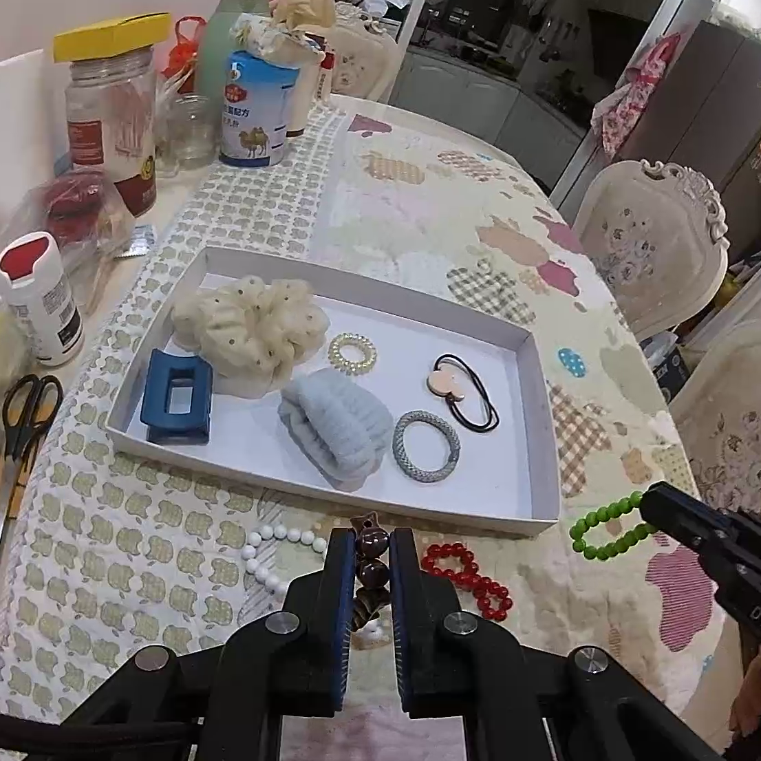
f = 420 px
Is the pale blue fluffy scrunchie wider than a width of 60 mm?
Yes.
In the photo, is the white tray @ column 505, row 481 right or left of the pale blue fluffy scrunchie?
Right.
